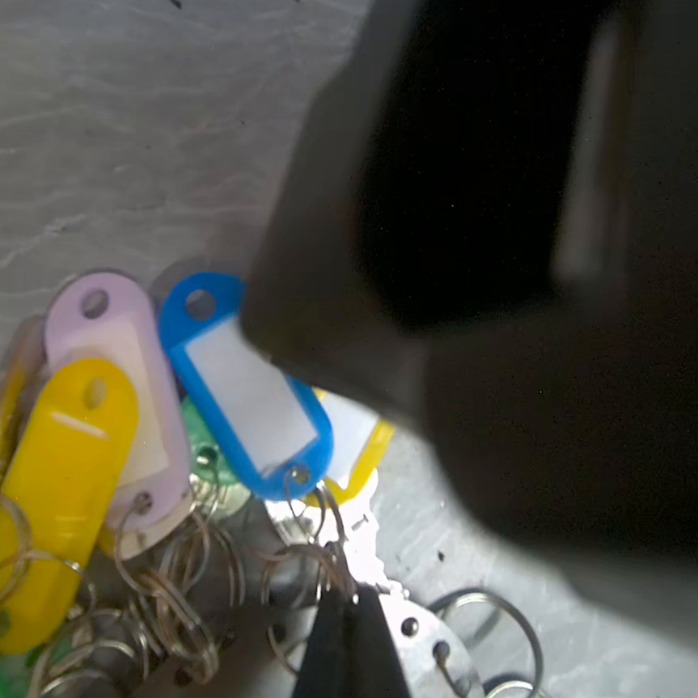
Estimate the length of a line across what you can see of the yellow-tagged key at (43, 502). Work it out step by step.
True size ≈ 2.0 cm
Endpoints: (1, 486), (102, 525)
Size in the image = √((102 − 1)² + (525 − 486)²) = 108 px
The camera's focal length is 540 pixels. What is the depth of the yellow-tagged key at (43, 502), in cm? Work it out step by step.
Distance from the camera = focal length × true size ÷ size in the image = 540 × 2.0 ÷ 108 = 10.0 cm
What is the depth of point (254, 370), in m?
0.11
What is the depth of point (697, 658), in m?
0.14
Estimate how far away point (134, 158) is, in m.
0.12
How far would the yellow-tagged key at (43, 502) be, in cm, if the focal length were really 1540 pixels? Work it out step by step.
Distance from the camera = focal length × true size ÷ size in the image = 1540 × 2.0 ÷ 108 = 28.5 cm
